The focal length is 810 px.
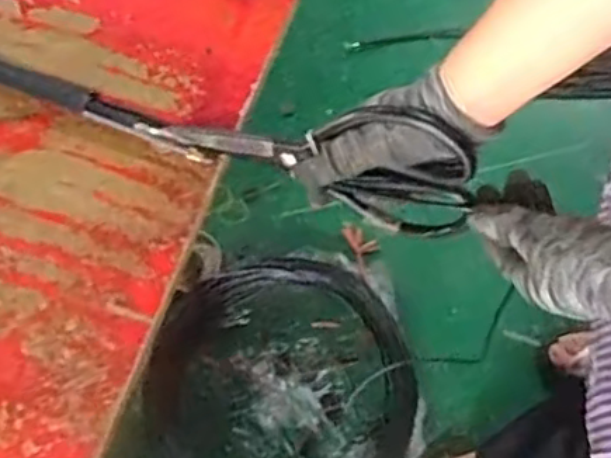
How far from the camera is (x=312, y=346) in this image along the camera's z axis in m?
1.32

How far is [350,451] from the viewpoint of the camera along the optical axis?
1.26 m

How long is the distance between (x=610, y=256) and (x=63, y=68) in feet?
1.37

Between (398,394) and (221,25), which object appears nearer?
(221,25)

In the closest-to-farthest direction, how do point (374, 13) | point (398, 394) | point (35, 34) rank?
point (35, 34) → point (398, 394) → point (374, 13)

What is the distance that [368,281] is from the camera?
131.4cm

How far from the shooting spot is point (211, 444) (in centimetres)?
129.1

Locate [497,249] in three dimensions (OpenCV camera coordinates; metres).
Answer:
(0.117, 0.012, 0.490)

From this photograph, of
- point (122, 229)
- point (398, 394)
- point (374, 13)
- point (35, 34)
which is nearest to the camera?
point (122, 229)

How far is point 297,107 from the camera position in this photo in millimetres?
1452

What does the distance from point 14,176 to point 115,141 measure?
0.247 feet

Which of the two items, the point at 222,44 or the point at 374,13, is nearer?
the point at 222,44

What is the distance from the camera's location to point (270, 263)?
1.29m

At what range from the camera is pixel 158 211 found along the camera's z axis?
577 millimetres

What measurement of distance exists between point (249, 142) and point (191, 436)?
0.83 m

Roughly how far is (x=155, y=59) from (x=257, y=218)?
0.75 m

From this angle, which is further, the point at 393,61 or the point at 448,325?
the point at 393,61

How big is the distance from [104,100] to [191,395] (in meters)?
0.80

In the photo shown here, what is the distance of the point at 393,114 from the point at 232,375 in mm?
896

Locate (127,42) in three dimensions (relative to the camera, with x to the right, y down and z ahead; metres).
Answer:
(-0.137, -0.144, 0.625)

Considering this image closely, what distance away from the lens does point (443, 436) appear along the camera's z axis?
1.24 metres

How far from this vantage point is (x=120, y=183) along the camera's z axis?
1.921 ft

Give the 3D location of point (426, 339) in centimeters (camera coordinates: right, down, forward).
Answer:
(19.0, 17.0, 127.6)
